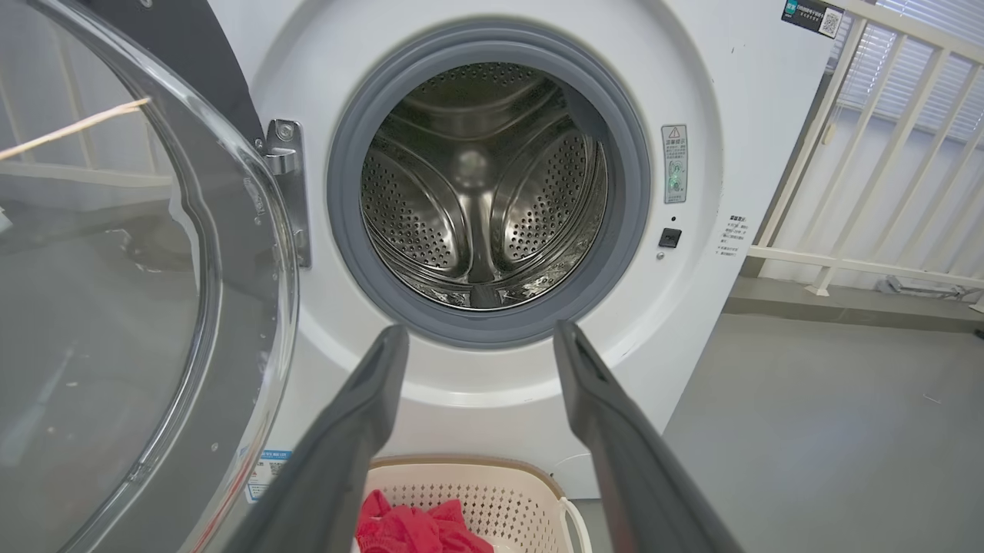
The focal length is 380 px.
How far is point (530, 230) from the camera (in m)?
0.707
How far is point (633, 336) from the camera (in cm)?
43.9
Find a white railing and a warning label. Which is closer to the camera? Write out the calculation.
White railing: pixel (861, 191), depth ~ 121.1 cm
Warning label: pixel (674, 163), depth ~ 36.5 cm
Compare the depths: 36.5 < 121.1
Answer: warning label
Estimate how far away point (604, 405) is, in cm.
7.3
